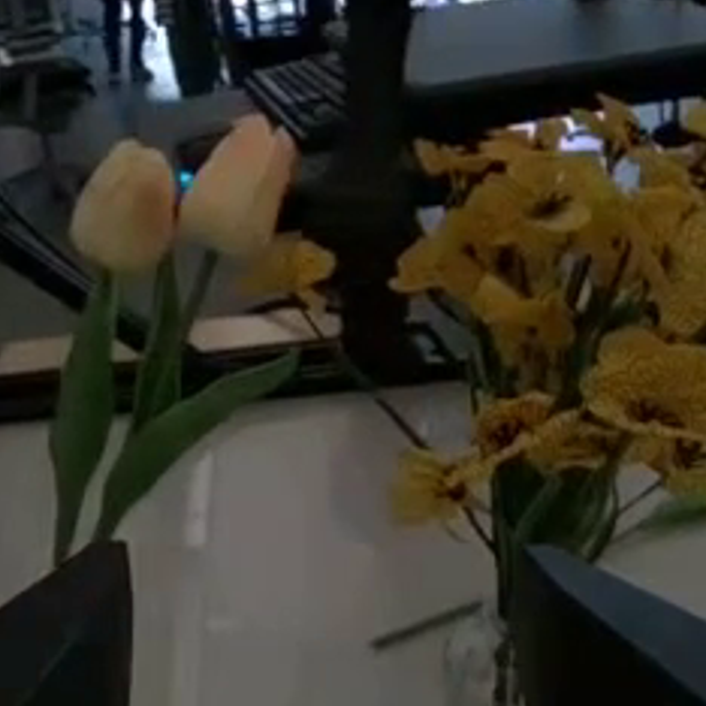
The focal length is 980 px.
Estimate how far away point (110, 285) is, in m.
0.326
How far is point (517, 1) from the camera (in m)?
1.492
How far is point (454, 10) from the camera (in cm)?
149.2
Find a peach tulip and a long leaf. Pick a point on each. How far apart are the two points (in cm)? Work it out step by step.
Peach tulip: at (233, 200), depth ≈ 30.7 cm
Long leaf: at (185, 423), depth ≈ 32.5 cm
Offset in the image plane ≈ 7.2 cm
Depth offset = 32.5 - 30.7 = 1.8 cm
Total distance = sqrt(offset in the image plane^2 + depth offset^2) = sqrt(7.2^2 + 1.8^2) = 7.4 cm
